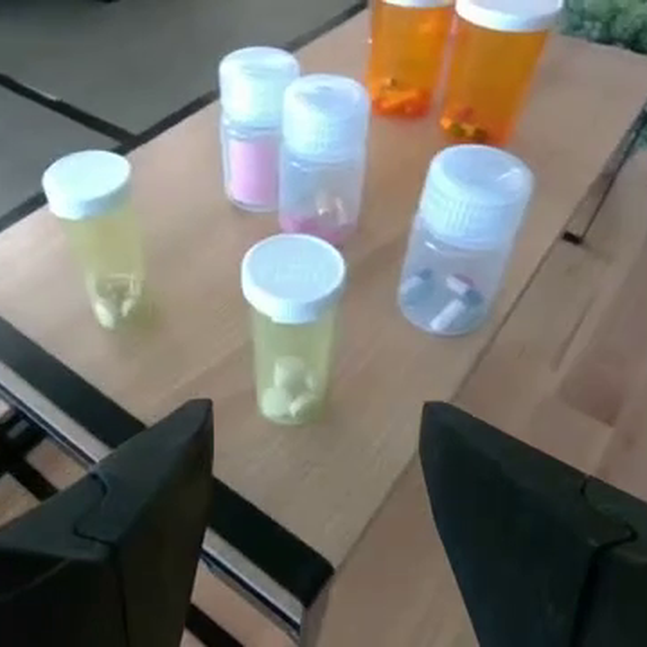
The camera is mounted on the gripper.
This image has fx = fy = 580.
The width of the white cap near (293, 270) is 2.6 centimetres.
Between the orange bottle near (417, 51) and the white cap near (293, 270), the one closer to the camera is the white cap.
